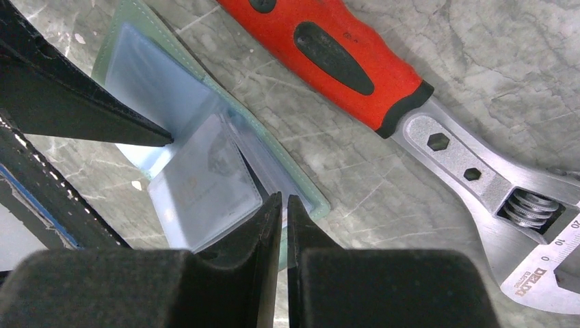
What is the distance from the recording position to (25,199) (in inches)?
11.74

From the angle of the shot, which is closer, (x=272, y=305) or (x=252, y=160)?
(x=272, y=305)

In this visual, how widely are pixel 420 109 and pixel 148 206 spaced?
0.694 feet

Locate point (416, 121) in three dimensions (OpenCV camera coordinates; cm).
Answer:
(5.1, -1.8, 12.5)

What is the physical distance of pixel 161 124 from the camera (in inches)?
7.22

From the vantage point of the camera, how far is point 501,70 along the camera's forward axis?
11.7cm

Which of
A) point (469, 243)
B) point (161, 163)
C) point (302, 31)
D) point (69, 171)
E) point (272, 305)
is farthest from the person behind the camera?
point (69, 171)

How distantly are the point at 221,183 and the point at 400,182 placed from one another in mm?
96

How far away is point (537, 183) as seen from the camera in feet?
0.387

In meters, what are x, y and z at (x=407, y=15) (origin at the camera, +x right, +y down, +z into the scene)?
(0.046, -0.060, 0.120)

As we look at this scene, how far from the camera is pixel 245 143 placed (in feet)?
0.523

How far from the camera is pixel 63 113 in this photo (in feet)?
0.460

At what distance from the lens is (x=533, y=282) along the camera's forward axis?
0.132m

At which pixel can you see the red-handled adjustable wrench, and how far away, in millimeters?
(356, 55), 119 millimeters

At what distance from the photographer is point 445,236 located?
15.5 centimetres

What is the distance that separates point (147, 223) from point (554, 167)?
26.8cm

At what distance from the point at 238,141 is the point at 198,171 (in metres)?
0.036

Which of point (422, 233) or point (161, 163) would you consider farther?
point (161, 163)
